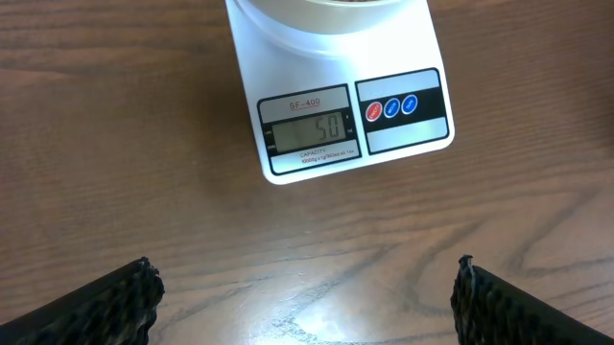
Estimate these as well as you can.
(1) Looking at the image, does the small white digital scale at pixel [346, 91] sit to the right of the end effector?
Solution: yes
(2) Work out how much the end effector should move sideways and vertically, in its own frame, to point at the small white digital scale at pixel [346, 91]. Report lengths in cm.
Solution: 2.8cm right; 2.5cm up
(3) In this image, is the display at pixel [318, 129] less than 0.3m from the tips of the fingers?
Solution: yes
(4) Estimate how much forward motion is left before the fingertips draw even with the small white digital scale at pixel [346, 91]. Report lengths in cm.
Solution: approximately 15.9cm
